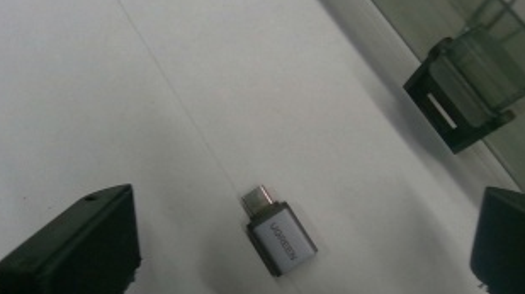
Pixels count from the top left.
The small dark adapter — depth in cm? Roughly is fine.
11
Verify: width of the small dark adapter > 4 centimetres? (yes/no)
no
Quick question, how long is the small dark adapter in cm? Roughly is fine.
3
